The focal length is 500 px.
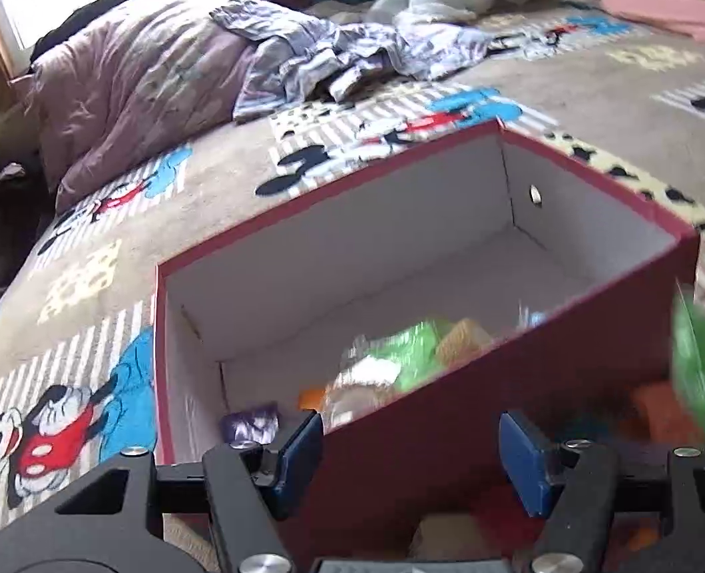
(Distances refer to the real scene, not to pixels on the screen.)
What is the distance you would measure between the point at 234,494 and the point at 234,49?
3.768 ft

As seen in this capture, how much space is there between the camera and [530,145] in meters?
0.33

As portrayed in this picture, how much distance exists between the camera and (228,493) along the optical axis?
82 mm

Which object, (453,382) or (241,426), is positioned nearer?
(453,382)

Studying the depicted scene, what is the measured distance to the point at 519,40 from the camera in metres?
0.93

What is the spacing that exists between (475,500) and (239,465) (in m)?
0.17

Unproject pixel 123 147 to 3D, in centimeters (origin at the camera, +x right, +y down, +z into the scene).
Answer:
(-50.8, -30.2, 98.5)

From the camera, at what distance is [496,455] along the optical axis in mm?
220

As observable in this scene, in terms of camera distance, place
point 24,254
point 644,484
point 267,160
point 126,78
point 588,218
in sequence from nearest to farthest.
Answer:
1. point 644,484
2. point 588,218
3. point 267,160
4. point 126,78
5. point 24,254

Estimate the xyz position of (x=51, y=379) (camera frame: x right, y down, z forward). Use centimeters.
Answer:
(-33.6, 9.8, 47.3)

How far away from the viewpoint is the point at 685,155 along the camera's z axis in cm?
43.6

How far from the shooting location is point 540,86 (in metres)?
0.68

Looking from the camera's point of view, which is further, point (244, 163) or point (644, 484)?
point (244, 163)

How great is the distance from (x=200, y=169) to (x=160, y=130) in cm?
26.4

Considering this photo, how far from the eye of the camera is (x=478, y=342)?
10.79 inches

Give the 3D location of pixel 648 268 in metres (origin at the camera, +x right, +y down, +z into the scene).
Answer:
(0.133, -0.009, 0.196)

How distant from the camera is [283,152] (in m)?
0.76

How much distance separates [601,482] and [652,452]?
0.477ft

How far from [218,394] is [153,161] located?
786 mm

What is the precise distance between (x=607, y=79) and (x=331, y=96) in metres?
0.51

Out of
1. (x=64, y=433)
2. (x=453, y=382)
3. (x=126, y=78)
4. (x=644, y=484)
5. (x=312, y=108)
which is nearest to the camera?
(x=644, y=484)

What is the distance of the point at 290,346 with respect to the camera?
390 mm
